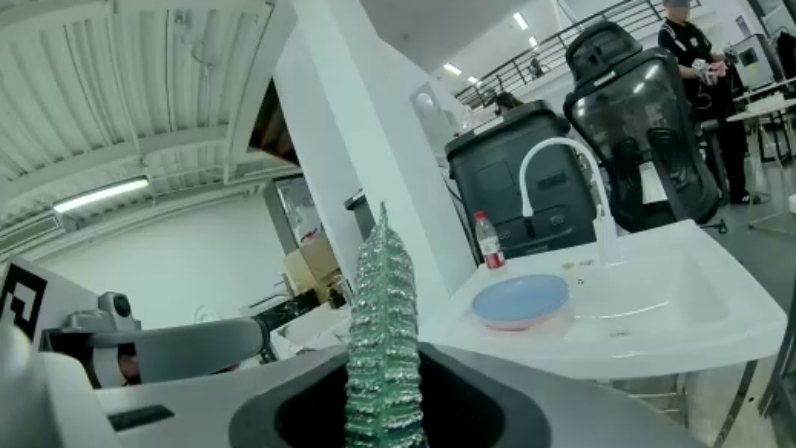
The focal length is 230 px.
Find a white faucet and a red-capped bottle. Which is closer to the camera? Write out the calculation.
White faucet: at (605, 229), depth ≈ 47.5 cm
Red-capped bottle: at (490, 241), depth ≈ 70.9 cm
Depths: 47.5 < 70.9
Closer: white faucet
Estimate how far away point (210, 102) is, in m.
1.841
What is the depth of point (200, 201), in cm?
303.6
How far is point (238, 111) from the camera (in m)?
1.931
